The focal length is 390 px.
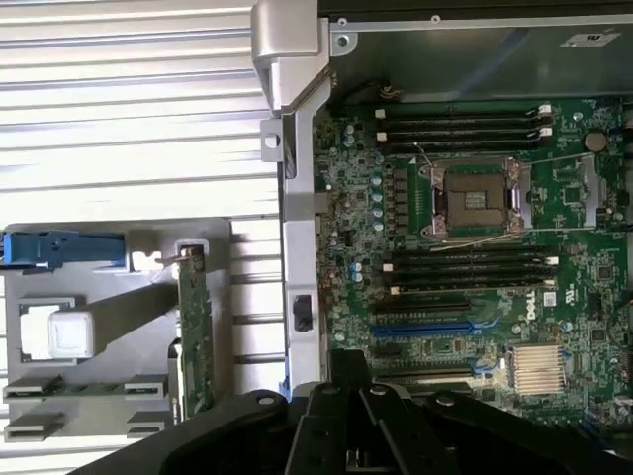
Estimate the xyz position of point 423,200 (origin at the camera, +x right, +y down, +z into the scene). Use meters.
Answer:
(0.099, -0.038, 0.356)

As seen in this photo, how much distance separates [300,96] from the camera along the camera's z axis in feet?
0.700

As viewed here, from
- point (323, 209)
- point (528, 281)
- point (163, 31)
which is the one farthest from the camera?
point (163, 31)

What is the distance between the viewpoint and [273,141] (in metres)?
0.222

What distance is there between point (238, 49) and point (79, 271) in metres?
0.263

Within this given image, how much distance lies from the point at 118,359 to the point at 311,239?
27.5 cm

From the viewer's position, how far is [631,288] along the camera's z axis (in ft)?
1.178

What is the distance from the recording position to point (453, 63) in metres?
0.282

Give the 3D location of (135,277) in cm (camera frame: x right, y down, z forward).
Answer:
(-17.4, 3.4, 37.4)

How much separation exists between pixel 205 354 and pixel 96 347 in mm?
116

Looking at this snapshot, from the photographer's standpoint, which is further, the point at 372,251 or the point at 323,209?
the point at 372,251

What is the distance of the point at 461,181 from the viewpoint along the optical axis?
35.4 cm

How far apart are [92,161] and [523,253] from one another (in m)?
0.420

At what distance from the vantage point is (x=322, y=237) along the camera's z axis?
14.00 inches

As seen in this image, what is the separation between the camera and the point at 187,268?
306 mm

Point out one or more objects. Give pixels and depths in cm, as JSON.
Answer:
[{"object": "motherboard", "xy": [554, 198], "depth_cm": 35.7}]

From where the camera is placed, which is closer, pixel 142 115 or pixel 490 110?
pixel 490 110

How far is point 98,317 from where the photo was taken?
24.2 cm
